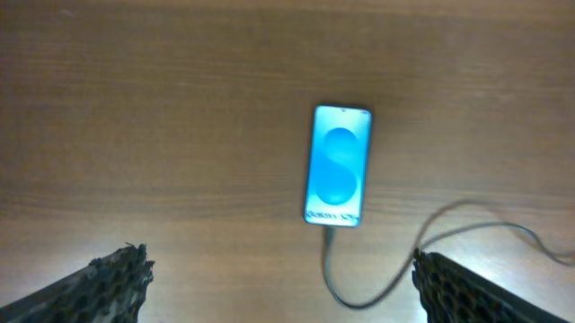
the phone at (342, 122) longest visible dimension (cm): 16
the phone at (342, 122) est. width (cm): 8
